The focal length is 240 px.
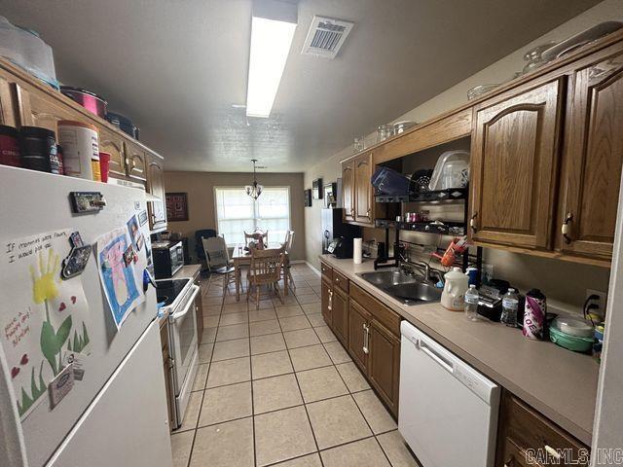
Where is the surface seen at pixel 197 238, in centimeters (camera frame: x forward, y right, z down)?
(568, -267, 13)

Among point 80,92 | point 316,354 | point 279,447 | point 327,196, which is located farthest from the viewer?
point 327,196

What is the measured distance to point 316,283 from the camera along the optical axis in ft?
15.8

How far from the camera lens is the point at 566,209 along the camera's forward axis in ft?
3.09

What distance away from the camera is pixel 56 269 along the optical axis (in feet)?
1.65

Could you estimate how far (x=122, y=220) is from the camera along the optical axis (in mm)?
808

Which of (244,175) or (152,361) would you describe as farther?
(244,175)

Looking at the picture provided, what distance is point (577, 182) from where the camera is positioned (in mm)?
902

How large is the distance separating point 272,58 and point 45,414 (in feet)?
5.40

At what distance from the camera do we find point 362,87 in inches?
71.0

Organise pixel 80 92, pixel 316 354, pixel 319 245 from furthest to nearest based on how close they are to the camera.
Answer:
pixel 319 245 > pixel 316 354 > pixel 80 92

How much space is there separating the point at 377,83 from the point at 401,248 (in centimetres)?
147

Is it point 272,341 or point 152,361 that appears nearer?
point 152,361

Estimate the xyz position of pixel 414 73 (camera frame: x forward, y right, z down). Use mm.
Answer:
(1629, 688, -1073)

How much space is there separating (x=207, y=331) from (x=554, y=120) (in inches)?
138

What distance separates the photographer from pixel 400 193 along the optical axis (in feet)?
6.75

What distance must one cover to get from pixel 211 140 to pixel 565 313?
3608 mm

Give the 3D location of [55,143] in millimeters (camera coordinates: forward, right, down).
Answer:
(721, -757, -267)

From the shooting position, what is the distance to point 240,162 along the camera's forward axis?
475cm

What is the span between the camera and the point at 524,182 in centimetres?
108

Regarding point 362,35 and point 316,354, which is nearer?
point 362,35

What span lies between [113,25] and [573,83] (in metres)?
1.97

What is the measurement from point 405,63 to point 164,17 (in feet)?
4.34
